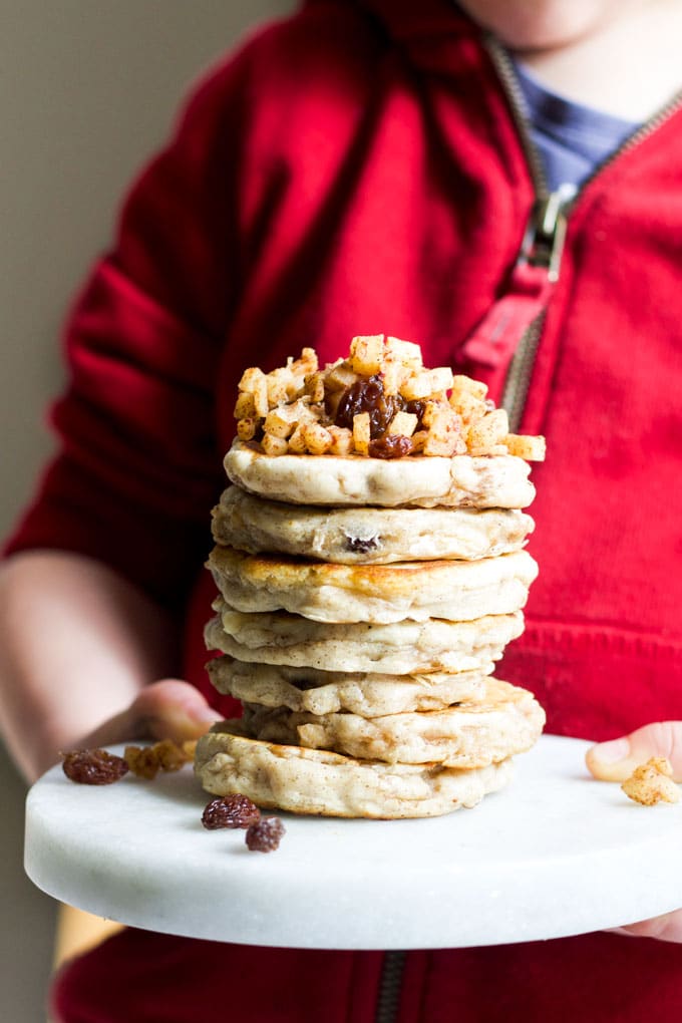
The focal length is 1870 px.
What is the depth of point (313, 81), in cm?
64.9
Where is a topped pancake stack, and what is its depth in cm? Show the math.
Position in the image: (367, 589)
Endpoints: (359, 813), (379, 335)
Apparent size = sqrt((379 - 359)^2 + (813 - 335)^2) = 478 px
Actual size: about 11.7 cm
Distance from the camera = focal length * actual size / apparent size = 1870 * 11.7 / 478 = 45.8 cm
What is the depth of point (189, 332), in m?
0.65
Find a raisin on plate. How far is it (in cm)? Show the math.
Position in the image: (93, 766)
Endpoints: (61, 764), (126, 769)
Apparent size = sqrt((126 - 61)^2 + (769 - 764)^2) = 65 px
Actual size: about 1.7 cm
Distance from the camera = focal length * actual size / apparent size = 1870 * 1.7 / 65 = 48.9 cm
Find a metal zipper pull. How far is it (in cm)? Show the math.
Position in the image: (522, 288)
Endpoints: (484, 379), (571, 186)
Apparent size = sqrt((571 - 484)^2 + (379 - 186)^2) = 212 px
Actual size: about 6.7 cm
Distance from the camera = focal length * actual size / apparent size = 1870 * 6.7 / 212 = 59.1 cm
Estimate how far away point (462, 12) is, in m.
0.62
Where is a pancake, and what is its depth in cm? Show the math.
Position in the image: (373, 586)
Endpoints: (214, 580), (527, 590)
Apparent size = sqrt((527 - 214)^2 + (590 - 580)^2) = 313 px
Actual size: about 7.5 cm
Distance from the camera = focal length * actual size / apparent size = 1870 * 7.5 / 313 = 44.8 cm
